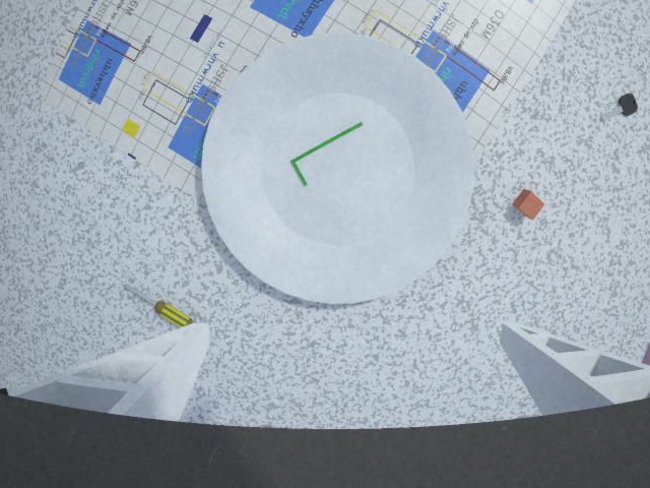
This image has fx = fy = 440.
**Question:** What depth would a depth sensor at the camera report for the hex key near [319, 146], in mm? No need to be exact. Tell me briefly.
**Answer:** Maybe 400mm.

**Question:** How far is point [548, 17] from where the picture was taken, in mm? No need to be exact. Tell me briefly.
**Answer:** 360mm, roughly.

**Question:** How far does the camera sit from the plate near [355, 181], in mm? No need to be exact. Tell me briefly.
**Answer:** Roughly 409mm from the viewpoint.

